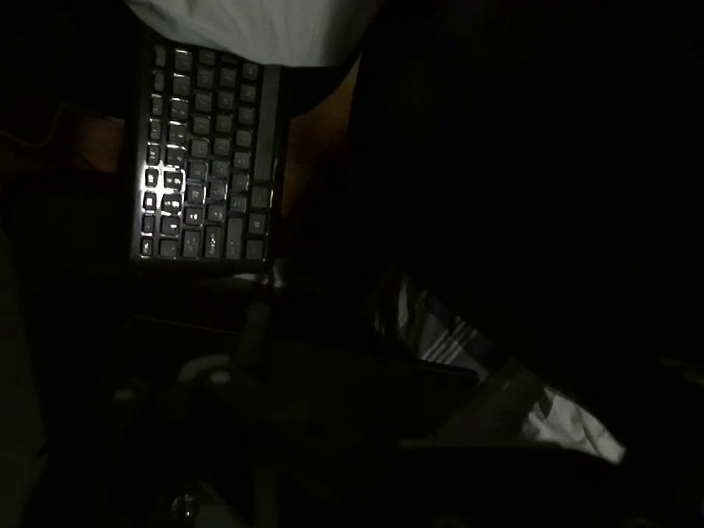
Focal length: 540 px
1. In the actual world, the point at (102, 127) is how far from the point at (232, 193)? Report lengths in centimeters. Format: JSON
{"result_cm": 75.3}
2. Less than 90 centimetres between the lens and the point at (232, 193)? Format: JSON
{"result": true}
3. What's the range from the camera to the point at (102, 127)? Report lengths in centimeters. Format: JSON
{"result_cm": 106.3}
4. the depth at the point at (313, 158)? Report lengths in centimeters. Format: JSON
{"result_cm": 119.1}
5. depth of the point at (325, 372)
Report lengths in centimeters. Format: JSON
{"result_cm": 66.8}
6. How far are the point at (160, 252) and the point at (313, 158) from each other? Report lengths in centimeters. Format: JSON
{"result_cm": 79.0}
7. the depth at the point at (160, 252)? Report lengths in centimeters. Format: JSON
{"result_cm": 43.8}
